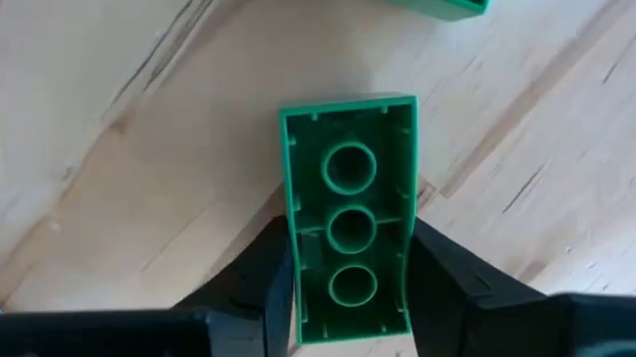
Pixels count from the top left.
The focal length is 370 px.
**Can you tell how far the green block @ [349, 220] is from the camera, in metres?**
0.099 m

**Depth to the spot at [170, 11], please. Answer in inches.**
3.7 in

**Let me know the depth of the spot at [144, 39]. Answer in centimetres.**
9.6 cm

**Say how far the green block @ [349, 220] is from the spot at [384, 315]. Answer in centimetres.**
2.8 cm

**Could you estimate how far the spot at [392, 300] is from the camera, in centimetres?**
10.4 cm

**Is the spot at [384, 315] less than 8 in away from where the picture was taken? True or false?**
true

